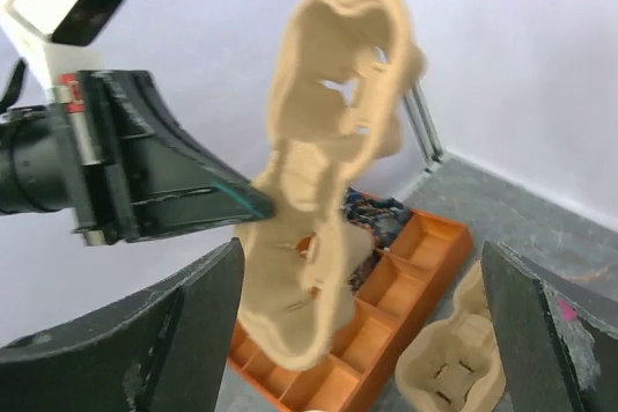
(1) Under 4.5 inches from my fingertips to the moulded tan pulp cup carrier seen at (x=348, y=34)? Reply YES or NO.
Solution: NO.
